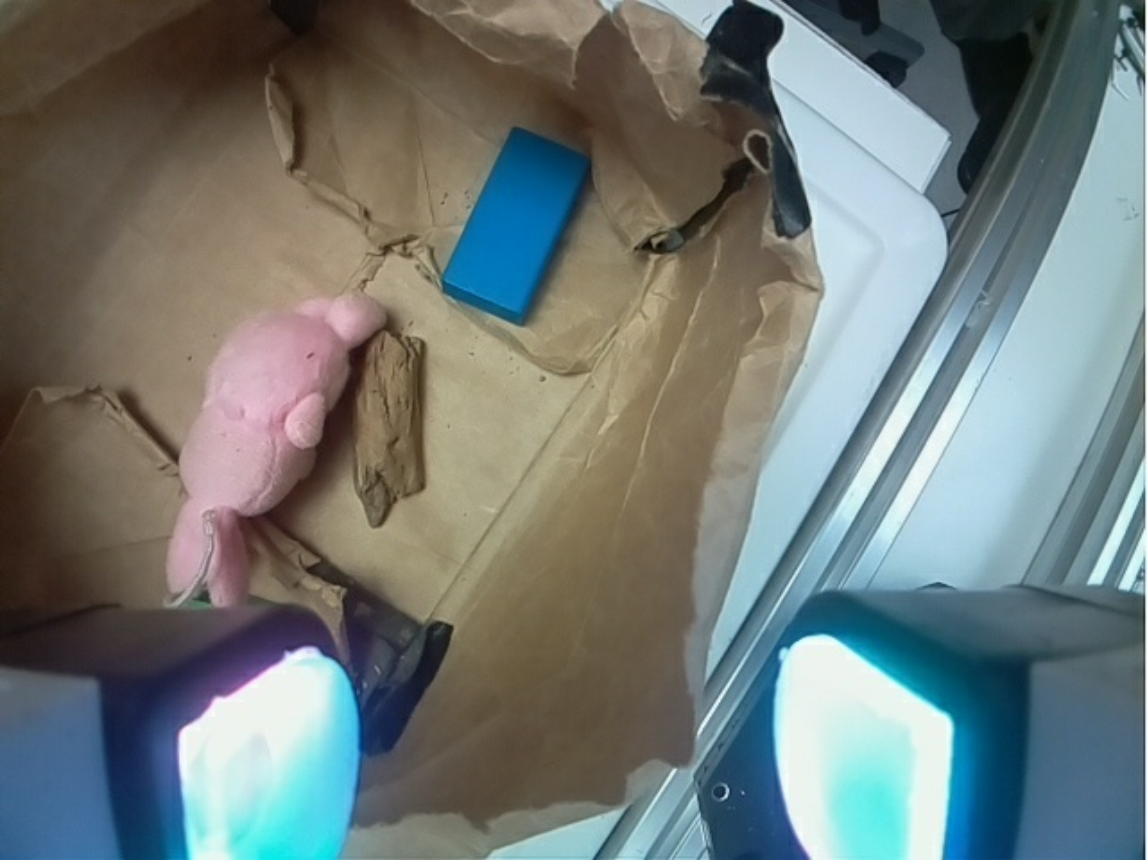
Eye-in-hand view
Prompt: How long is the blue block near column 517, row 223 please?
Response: 63mm

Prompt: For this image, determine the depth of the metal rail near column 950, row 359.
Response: 220mm

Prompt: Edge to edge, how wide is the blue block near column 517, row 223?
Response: 30mm

